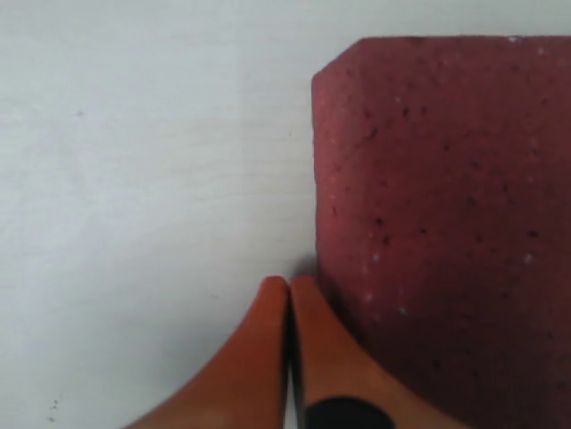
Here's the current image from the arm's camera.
- How far into the scene is pixel [487, 332], counting from the camera in metres? Return JSON.
- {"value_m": 0.094}
- What's the depth of pixel [64, 164] in this frame in metres? Return JSON.
- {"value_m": 0.123}
- Which is the closer of the two, pixel [281, 358] or pixel [128, 315]? Return JSON.
- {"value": "pixel [281, 358]"}
- More than 0.04m between the camera and pixel [310, 333]? Return JSON.
- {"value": true}
- i need the depth for pixel [268, 105]
Answer in metres. Return JSON.
- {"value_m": 0.131}
- Could you estimate how far pixel [107, 197] is from the camera in metres? Return JSON.
- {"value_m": 0.126}
